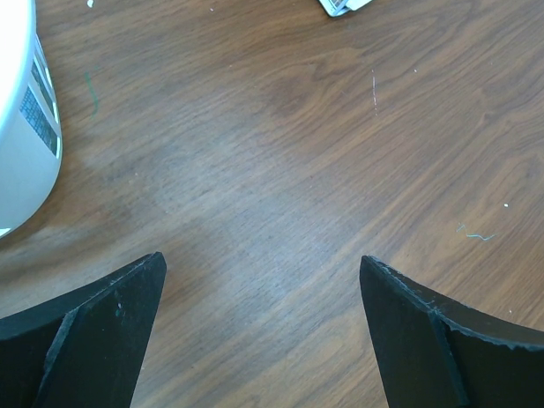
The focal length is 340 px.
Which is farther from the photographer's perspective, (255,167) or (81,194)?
(255,167)

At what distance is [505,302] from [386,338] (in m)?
0.318

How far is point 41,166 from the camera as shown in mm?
181

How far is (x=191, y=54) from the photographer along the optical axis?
26.9cm

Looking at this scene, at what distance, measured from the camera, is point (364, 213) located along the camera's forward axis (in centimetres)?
30.3

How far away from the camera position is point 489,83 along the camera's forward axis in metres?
0.374

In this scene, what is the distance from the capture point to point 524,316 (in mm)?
353

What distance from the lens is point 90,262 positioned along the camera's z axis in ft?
0.759

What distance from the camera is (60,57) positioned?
0.239m

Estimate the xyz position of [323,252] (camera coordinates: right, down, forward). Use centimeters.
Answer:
(4.3, 4.0, 28.6)

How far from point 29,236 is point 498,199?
16.64 inches

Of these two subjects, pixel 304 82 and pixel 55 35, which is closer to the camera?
pixel 55 35

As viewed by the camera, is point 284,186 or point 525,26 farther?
point 525,26

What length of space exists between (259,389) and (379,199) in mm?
187

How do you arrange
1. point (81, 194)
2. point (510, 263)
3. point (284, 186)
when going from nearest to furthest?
1. point (81, 194)
2. point (284, 186)
3. point (510, 263)

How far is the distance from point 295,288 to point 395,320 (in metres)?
0.176

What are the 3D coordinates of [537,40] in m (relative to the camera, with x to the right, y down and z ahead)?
(0.324, -0.199, 0.409)

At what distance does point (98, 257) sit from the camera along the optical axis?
0.233 metres

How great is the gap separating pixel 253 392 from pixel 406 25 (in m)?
0.367

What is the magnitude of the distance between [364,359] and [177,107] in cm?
25.6

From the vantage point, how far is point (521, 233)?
36.6 cm

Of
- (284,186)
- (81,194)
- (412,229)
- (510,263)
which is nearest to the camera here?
(81,194)

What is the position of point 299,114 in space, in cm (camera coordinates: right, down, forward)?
(2.3, -7.6, 29.3)
